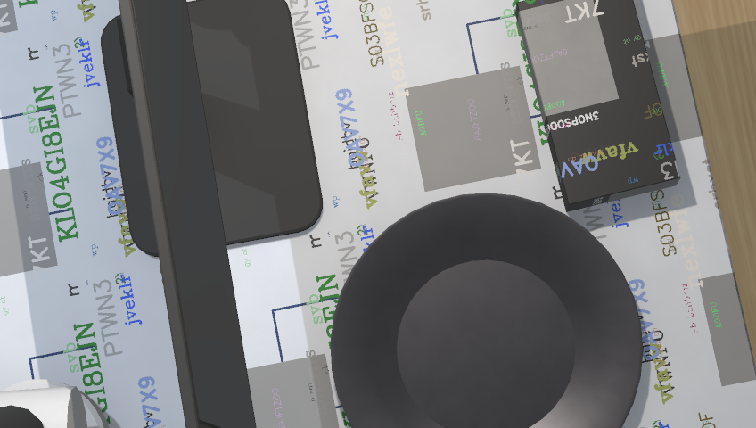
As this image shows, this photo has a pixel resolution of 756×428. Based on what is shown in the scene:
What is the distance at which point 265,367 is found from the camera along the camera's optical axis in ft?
5.55

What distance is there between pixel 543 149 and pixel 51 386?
46.9 centimetres

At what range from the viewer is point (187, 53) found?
62.34 inches

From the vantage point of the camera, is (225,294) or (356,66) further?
(356,66)

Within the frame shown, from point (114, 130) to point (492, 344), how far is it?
0.38 meters

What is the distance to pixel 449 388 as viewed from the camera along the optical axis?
1679mm

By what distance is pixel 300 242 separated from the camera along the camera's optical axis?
5.605 ft

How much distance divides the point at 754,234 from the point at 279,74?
90.6 centimetres

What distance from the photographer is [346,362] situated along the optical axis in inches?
65.86

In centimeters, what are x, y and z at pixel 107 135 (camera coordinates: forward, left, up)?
(173.1, 23.8, 7.0)

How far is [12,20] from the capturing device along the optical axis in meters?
1.75

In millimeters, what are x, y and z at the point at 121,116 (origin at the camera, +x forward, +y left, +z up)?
(1723, 225, 86)

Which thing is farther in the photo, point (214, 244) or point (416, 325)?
point (416, 325)

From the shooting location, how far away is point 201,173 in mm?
1520

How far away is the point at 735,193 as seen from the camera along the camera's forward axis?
243.4cm

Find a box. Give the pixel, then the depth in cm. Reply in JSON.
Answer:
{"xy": [596, 99], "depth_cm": 167.4}

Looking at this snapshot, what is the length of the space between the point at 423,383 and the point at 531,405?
0.09 meters

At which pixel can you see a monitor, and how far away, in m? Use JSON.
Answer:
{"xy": [183, 173], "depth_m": 1.399}
